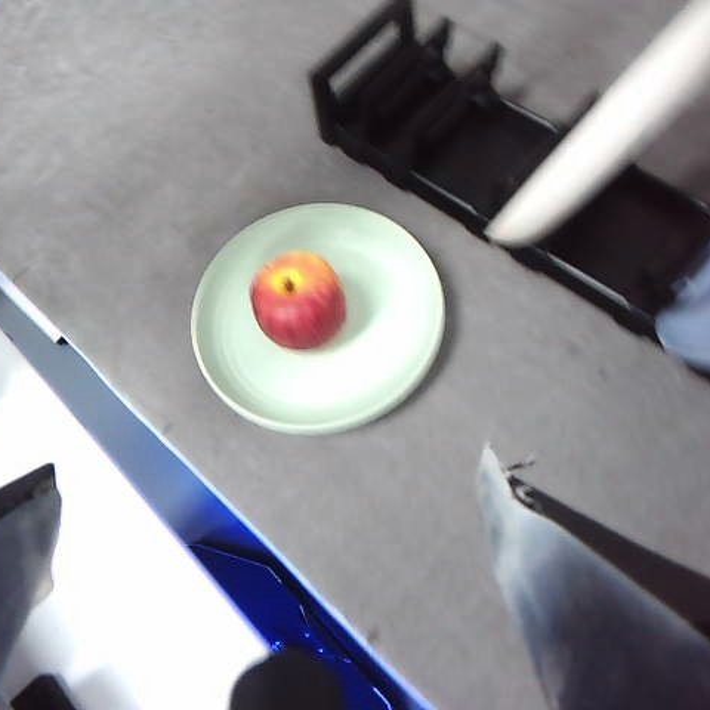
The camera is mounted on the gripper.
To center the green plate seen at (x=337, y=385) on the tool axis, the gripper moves 50 mm to the right and 140 mm down.
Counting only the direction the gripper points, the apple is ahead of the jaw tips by 349 mm.
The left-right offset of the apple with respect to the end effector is 18 mm to the right.
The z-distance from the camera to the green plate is 520 mm.
